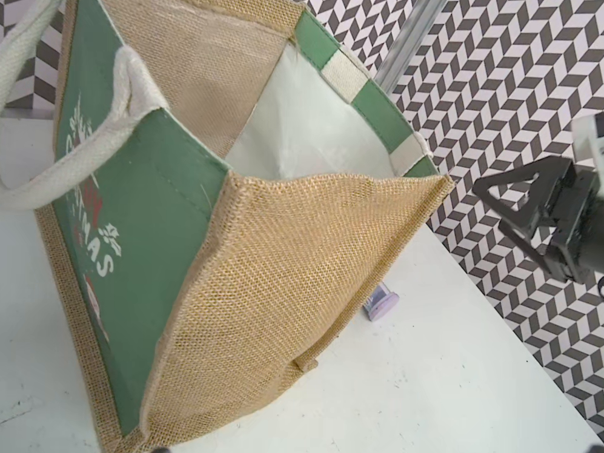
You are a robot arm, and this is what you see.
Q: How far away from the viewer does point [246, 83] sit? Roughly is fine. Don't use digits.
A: Fifteen inches.
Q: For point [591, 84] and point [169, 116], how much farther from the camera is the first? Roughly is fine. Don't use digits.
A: Fourteen inches.
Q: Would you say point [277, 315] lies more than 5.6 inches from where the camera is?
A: Yes.
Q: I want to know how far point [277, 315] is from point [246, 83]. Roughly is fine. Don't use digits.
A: Nine inches.
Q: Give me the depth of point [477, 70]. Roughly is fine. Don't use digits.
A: Twenty-six inches.
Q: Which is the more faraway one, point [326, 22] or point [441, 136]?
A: Point [441, 136].
